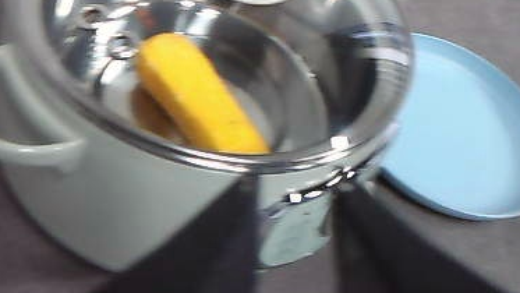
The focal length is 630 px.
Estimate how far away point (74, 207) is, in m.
0.330
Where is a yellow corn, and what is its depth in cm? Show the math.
Position in the image: (176, 71)
Opposite edges: (175, 121), (224, 82)
Span in the image = √((224 − 175)² + (121 − 82)²) = 63 px
True span ≈ 3.9 cm
Distance from the camera = focal length × true span ÷ span in the image = 630 × 3.9 ÷ 63 = 39.0 cm
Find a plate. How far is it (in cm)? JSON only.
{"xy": [473, 152], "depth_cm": 54.5}
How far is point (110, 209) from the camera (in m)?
0.319
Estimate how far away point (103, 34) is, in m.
0.403
